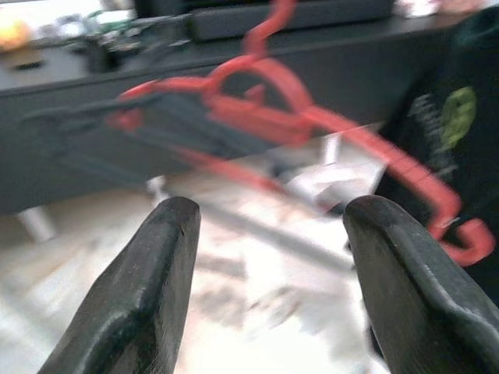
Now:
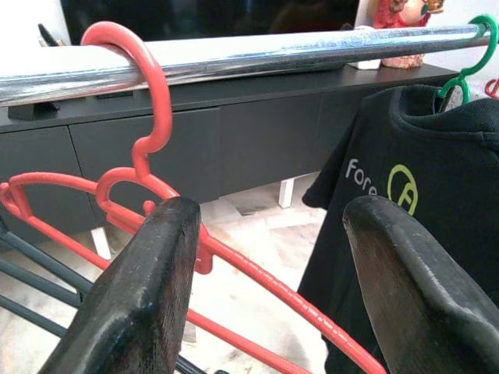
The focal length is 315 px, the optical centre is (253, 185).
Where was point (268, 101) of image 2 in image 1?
[315, 53]
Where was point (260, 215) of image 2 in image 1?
[304, 171]
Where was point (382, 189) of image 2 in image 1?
[435, 119]
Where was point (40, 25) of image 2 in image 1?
out of view
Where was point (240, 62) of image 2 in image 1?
out of view
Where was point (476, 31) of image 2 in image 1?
out of view
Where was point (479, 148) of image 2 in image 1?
out of view
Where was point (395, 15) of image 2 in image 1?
out of view
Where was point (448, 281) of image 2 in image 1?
on the gripper
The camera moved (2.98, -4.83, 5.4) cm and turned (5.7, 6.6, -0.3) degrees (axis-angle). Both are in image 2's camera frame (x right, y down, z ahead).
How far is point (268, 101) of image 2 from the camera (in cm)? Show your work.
In image 1: (315, 53)
Lens distortion: small
Corrected for the turn = (315, 53) rotated by (-5.7, -6.6, 0.3) degrees = (277, 90)
Parallax in y = 90 − 101 = -11 px
Pixels from centre = 90 − 185 = -95 px
Depth = (focal length × move down − pixels from centre × move ahead) / parallax = (315 × (-4.83) − (-95) × 5.4) / (-11) = (-1521.45 − (-513)) / (-11) = -1008.45 / (-11) = 91.7 cm
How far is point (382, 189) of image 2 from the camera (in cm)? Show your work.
In image 1: (435, 119)
Lens distortion: small
Corrected for the turn = (435, 119) rotated by (-5.7, -6.6, 0.3) degrees = (387, 155)
Parallax in y = 155 − 189 = -34 px
Pixels from centre = 155 − 185 = -30 px
Depth = (focal length × move down − pixels from centre × move ahead) / parallax = (315 × (-4.83) − (-30) × 5.4) / (-34) = (-1521.45 − (-162)) / (-34) = -1359.45 / (-34) = 40.0 cm
